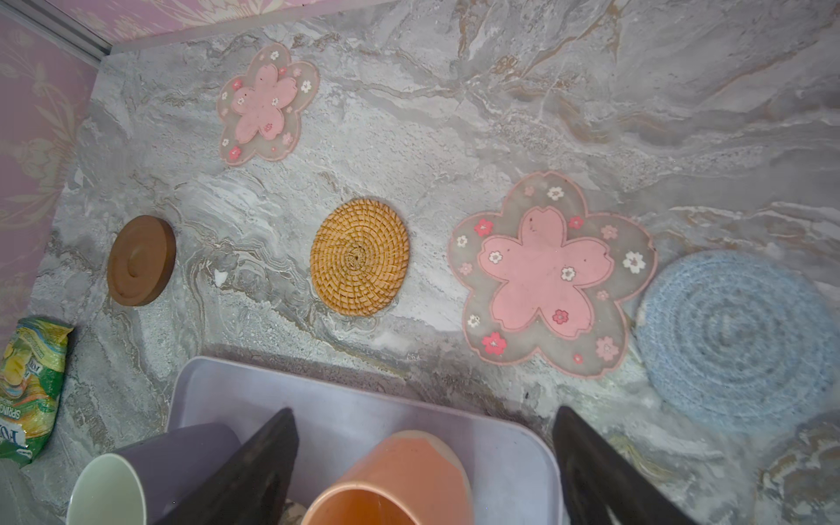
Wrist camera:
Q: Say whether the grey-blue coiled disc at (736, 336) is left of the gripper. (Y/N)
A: N
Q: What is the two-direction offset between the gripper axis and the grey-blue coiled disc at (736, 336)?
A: right by 20.7 centimetres, then down by 4.2 centimetres
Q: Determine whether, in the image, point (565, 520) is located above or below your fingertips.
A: below
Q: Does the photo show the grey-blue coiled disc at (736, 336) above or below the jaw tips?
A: above
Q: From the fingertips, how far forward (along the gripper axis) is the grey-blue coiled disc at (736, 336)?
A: 9.1 centimetres
